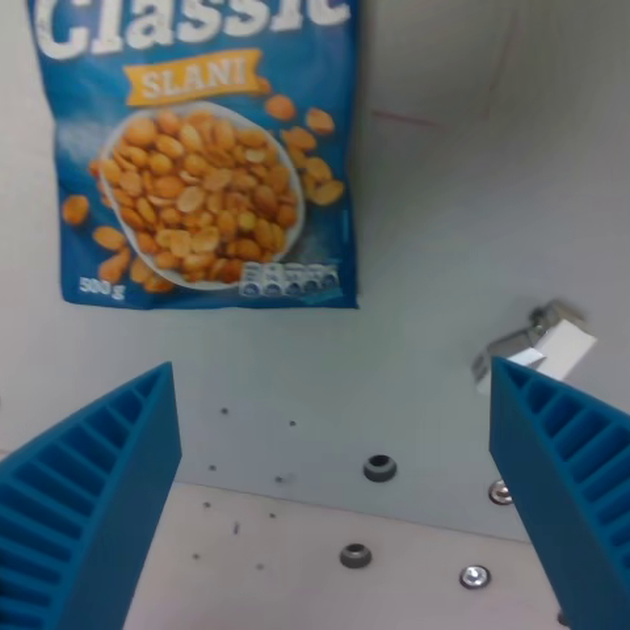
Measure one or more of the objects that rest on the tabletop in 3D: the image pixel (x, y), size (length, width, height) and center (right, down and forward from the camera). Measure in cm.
1. small metal bracket: [555, 339], [5.9, 2.7, 2.3], [10.4, 1.9, 38.6] cm

